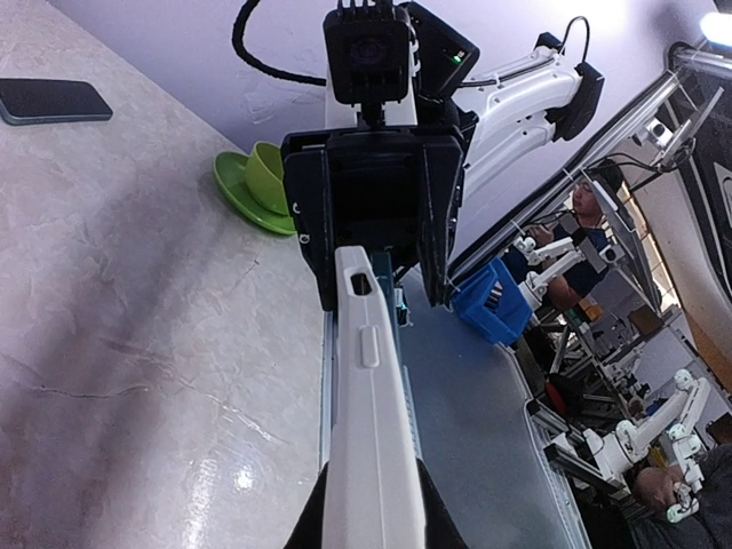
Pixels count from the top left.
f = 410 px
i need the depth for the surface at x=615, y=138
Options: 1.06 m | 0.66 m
0.66 m

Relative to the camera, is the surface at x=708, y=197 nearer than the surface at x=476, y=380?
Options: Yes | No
No

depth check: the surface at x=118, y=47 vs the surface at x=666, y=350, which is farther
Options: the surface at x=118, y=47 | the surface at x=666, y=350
the surface at x=666, y=350

